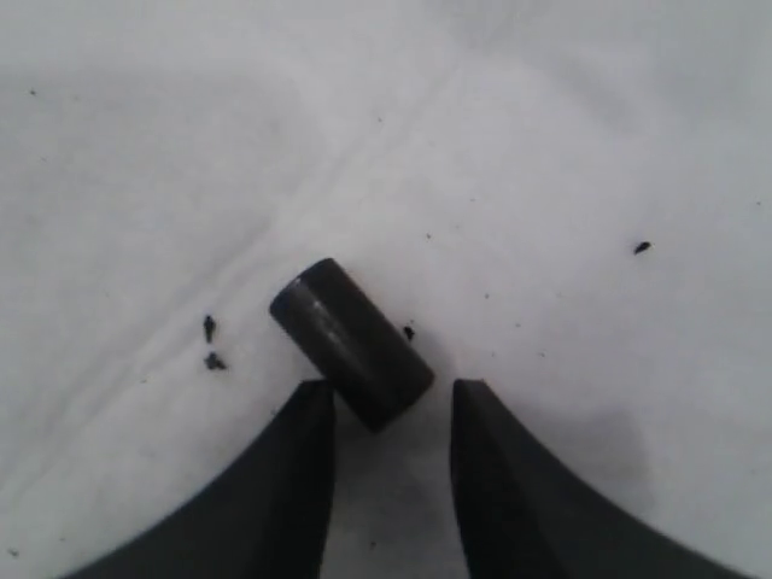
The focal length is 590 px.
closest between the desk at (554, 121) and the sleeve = the sleeve
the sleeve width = 0.017 meters
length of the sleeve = 0.034 meters
